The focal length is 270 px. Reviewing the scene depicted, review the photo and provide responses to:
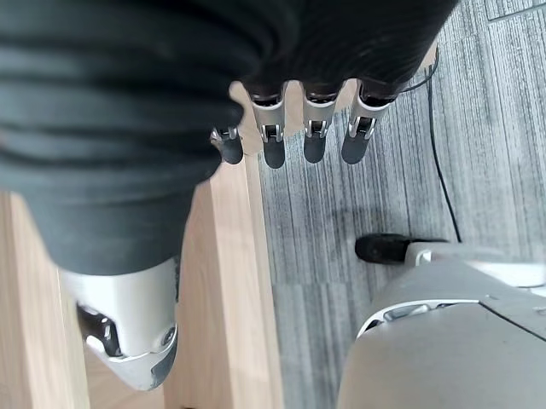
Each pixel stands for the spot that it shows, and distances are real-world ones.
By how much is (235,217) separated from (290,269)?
18.3 cm

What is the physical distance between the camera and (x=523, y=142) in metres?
0.46

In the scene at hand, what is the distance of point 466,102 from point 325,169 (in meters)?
0.28

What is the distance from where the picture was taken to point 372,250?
0.55 meters

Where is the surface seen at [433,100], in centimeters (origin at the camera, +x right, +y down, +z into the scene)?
(33.4, -22.6, 51.6)

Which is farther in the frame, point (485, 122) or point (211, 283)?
point (211, 283)

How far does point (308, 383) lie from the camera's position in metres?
0.63

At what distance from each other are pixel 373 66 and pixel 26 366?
1.640 feet

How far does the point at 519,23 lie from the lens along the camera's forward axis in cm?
45.4

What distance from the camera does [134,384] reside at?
7.5cm

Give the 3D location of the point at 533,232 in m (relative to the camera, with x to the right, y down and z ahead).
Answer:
(0.466, 0.025, 0.451)

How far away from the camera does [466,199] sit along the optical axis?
494mm

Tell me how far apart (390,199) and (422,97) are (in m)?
0.21

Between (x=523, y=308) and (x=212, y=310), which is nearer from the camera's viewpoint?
(x=523, y=308)

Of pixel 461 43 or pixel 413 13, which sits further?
pixel 461 43

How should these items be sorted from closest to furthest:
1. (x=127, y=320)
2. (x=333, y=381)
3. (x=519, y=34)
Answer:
(x=127, y=320), (x=519, y=34), (x=333, y=381)

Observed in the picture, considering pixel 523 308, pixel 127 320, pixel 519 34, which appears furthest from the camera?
pixel 519 34

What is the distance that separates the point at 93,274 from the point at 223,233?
1.995 feet

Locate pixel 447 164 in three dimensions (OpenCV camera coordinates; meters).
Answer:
(0.354, -0.101, 0.507)

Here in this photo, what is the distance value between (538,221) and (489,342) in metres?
0.52

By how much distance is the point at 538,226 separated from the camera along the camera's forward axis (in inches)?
17.63

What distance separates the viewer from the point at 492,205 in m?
0.48

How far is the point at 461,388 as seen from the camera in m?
0.08
